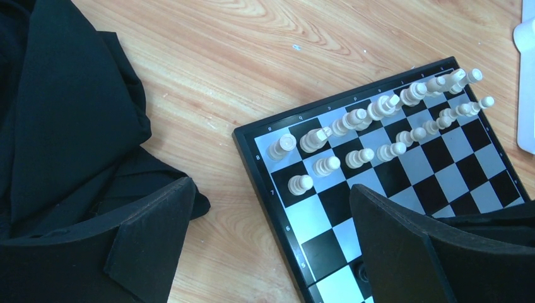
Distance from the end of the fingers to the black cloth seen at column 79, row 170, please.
about 12.8 centimetres
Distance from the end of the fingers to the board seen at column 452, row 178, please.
about 22.2 centimetres
